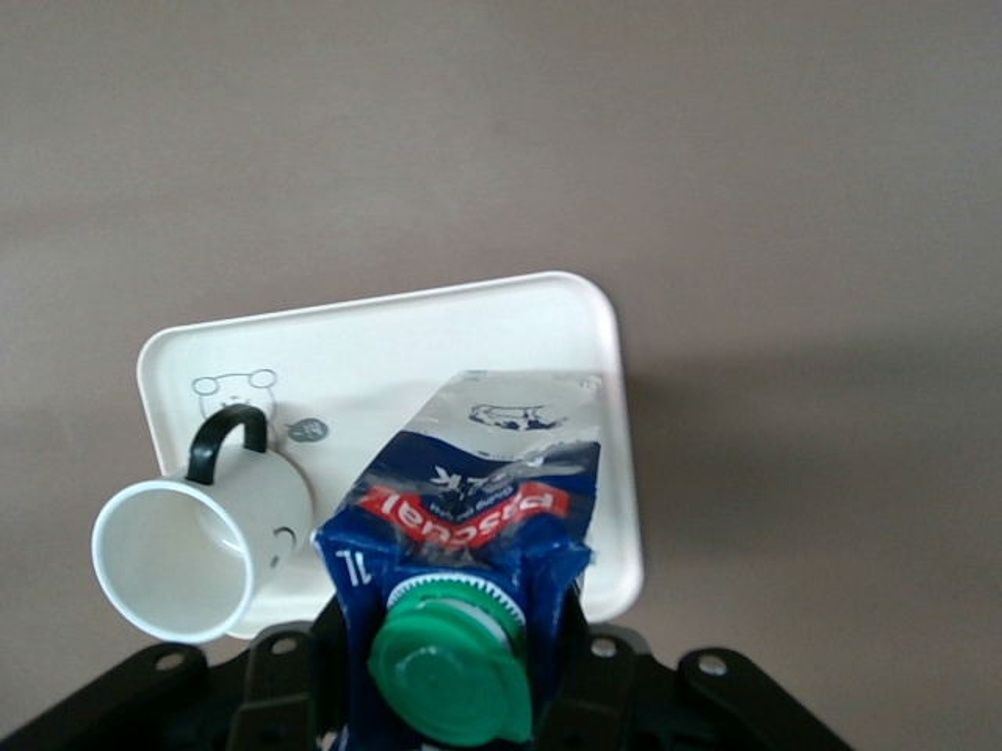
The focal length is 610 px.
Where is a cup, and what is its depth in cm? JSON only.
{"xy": [190, 543], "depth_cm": 37.9}
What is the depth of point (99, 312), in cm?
39.1
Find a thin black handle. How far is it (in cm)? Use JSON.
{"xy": [235, 415], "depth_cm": 33.7}
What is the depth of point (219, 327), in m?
0.380
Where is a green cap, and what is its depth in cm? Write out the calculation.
Pixel: (446, 661)
Edges: (368, 666), (523, 654)
Size in pixels = √((523 − 368)² + (666 − 654)²) = 155 px
Actual size ≈ 3.0 cm
Distance = focal length × actual size / size in pixels = 610 × 3.0 / 155 = 11.8 cm
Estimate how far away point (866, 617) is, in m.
0.368
